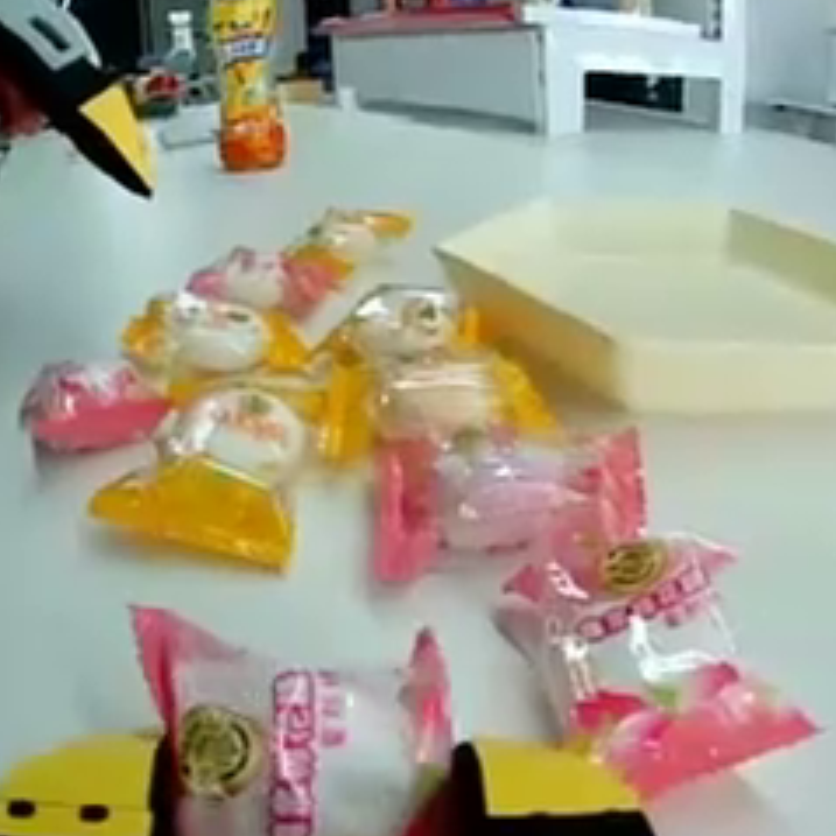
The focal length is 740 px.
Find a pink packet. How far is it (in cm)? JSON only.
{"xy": [480, 491], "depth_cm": 16.2}
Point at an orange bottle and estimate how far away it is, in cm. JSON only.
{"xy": [239, 15], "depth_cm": 61.6}
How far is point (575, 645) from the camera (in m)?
0.12
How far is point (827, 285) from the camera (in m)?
0.29
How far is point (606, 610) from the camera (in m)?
0.12
